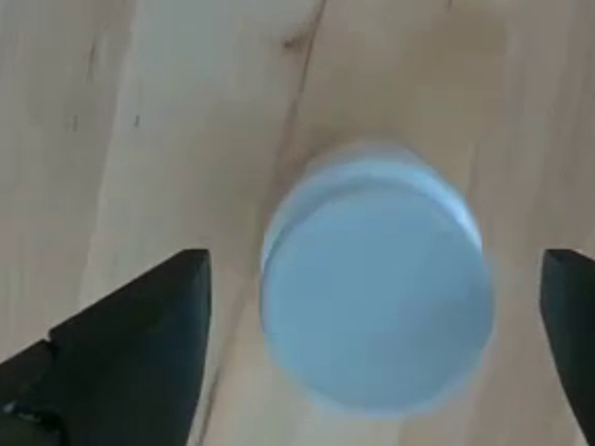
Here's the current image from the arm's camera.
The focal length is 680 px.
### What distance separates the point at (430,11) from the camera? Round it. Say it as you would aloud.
Sixteen centimetres

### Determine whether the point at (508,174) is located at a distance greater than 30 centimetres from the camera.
No

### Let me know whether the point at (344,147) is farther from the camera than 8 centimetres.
Yes

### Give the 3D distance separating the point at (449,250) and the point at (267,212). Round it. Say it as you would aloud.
Eight centimetres

